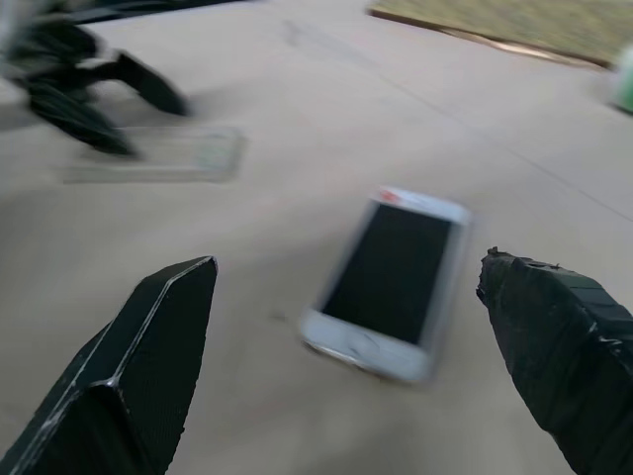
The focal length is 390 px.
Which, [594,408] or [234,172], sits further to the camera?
[234,172]

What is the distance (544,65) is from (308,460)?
40.8 cm

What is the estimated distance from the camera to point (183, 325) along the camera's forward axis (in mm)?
77

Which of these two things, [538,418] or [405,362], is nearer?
[538,418]

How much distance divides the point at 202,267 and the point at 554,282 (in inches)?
2.88

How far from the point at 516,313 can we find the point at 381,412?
79mm

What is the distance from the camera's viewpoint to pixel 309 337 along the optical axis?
16.4 centimetres

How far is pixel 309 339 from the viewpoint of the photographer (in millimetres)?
163

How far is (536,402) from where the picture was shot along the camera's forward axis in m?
0.075

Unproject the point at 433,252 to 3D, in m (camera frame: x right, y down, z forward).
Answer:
(0.061, 0.008, 0.195)

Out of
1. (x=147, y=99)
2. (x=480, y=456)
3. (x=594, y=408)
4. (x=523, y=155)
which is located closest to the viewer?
(x=594, y=408)

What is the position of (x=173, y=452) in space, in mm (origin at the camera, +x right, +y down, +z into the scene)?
(-25, 39, 70)

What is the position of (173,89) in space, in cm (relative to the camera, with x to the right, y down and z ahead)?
(-11.1, -11.9, 31.3)

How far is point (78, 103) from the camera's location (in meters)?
0.264

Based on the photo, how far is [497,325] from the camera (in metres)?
0.091

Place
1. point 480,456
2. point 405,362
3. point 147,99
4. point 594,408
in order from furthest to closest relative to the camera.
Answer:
point 147,99 > point 405,362 > point 480,456 > point 594,408

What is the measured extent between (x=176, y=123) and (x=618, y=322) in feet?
1.011

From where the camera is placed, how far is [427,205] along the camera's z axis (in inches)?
8.66

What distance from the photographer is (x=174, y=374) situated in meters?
0.072

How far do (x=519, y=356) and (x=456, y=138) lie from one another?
0.223m

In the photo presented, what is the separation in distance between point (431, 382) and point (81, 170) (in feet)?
0.828

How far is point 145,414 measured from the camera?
0.062m

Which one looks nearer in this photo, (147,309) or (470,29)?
(147,309)
